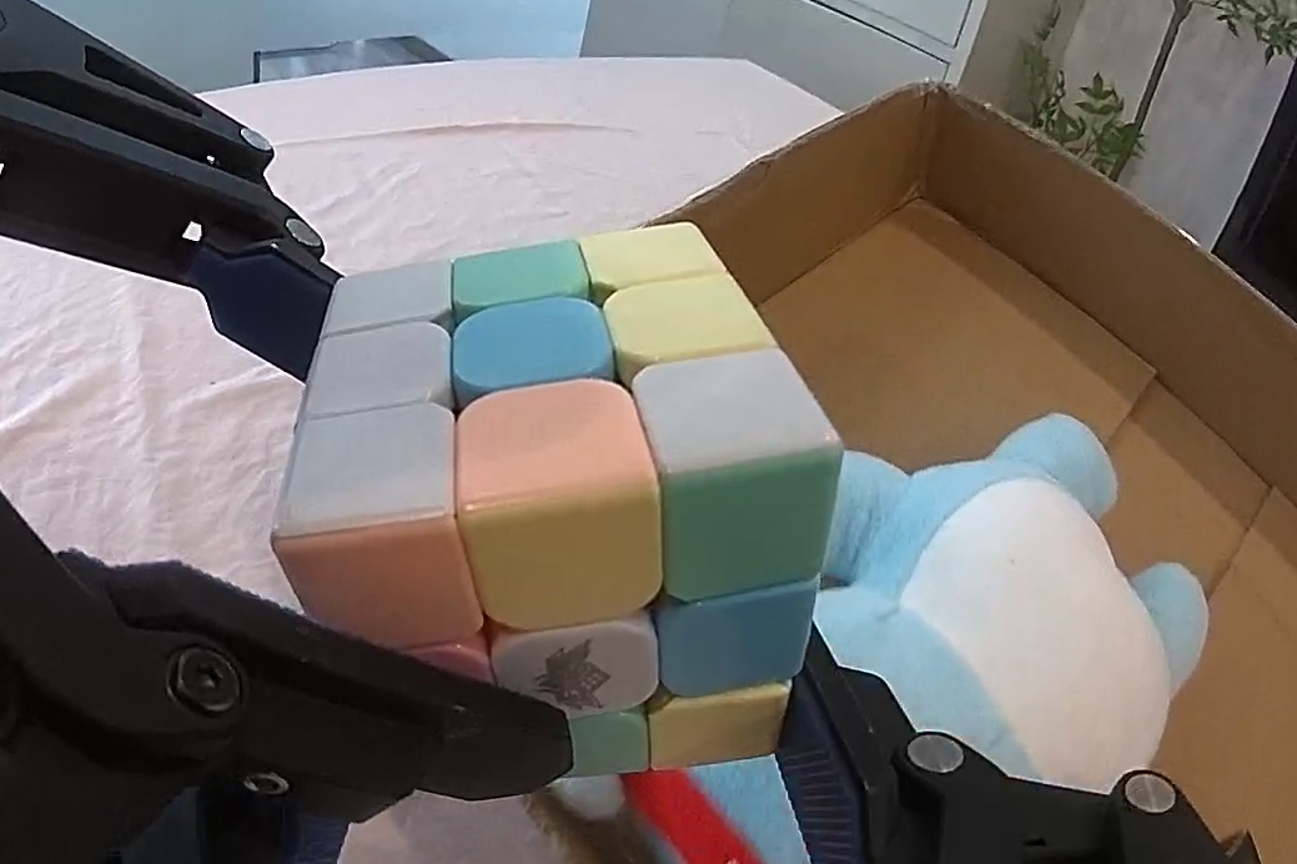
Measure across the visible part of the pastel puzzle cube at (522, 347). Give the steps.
Actual span ≈ 1.9 cm
Endpoints: (451, 361), (607, 332)
Apparent span = √((607 - 451)² + (361 - 332)²) = 159 px
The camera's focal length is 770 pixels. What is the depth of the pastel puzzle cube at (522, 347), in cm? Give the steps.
Depth = focal length · actual span / apparent span = 770 · 1.9 / 159 = 9.2 cm
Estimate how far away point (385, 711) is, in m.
0.072
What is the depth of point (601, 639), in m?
0.085
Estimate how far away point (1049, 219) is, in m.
0.319
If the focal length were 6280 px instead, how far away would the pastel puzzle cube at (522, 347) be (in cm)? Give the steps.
Depth = focal length · actual span / apparent span = 6280 · 1.9 / 159 = 75.0 cm
